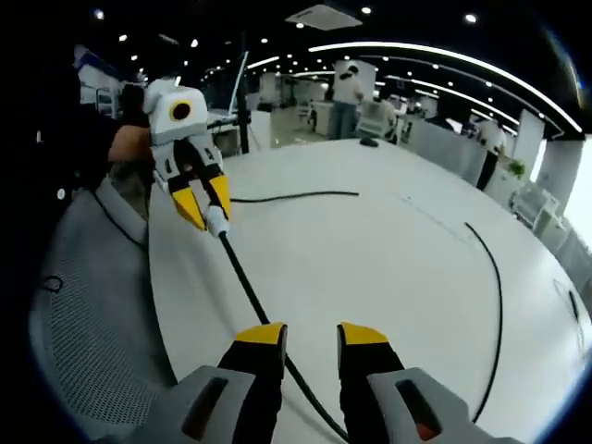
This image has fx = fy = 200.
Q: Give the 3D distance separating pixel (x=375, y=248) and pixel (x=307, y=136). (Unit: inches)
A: 162.7 in
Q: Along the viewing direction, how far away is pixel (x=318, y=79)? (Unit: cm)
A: 447.3 cm
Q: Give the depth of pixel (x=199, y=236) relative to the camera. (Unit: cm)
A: 32.0 cm
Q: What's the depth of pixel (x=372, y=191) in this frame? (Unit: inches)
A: 19.4 in
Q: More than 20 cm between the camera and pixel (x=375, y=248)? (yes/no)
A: Yes
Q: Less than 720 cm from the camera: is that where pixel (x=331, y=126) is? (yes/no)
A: Yes
